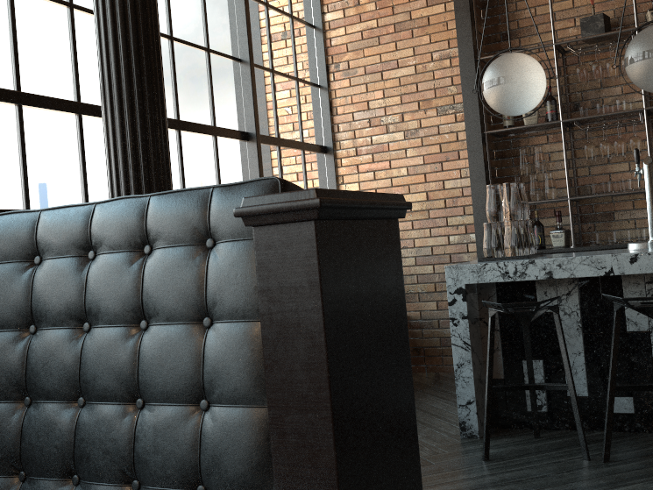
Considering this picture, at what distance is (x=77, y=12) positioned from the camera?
401 cm

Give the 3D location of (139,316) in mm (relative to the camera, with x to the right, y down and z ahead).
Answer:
(-426, 164, 1768)

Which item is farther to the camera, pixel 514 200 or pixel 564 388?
pixel 514 200

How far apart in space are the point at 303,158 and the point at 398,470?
4587mm

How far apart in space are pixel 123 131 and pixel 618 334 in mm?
2415

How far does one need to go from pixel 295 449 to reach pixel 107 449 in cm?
49

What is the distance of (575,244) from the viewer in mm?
5707

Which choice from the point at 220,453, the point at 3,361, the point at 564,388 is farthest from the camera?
the point at 564,388

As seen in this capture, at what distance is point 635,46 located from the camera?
3.86 metres

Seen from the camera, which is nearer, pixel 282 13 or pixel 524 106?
pixel 524 106

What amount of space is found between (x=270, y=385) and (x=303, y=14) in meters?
5.31

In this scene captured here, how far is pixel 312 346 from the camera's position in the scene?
4.82 feet

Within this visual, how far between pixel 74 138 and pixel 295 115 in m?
2.46

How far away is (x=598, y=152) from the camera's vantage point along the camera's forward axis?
5.82 meters

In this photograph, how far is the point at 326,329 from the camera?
1462 millimetres

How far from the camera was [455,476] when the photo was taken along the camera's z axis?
3.44 m

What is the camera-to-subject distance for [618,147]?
5577 millimetres

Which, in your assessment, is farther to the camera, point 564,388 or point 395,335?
point 564,388

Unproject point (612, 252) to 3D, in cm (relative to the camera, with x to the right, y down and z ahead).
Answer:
(142, 4, 391)

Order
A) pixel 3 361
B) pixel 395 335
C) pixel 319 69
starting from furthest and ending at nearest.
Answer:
pixel 319 69
pixel 3 361
pixel 395 335

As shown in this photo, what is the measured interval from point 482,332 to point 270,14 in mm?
3034

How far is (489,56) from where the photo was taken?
19.4ft

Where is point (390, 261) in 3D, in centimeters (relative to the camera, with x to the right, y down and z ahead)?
(15, 4, 177)
